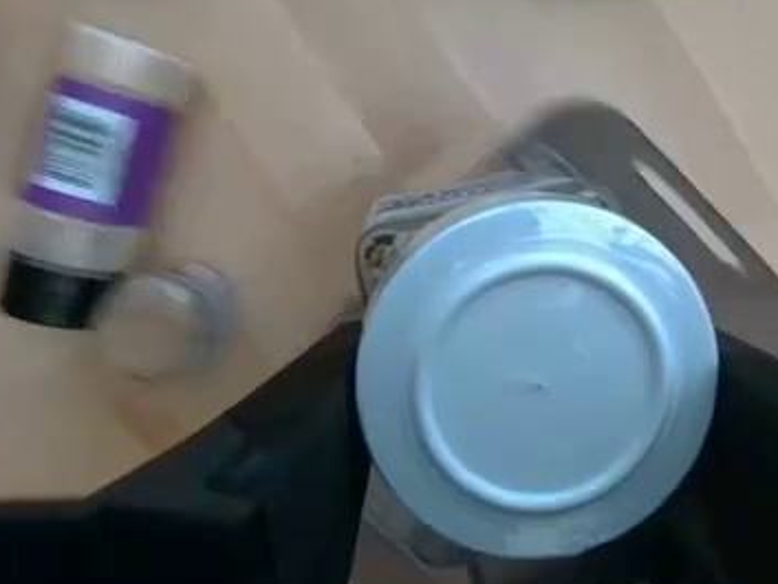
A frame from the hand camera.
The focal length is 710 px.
In this image, how far are the gripper's fingertips from the silver-lidded jar at (534,373)? (in centimeters) Return JSON.
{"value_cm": 2.7}
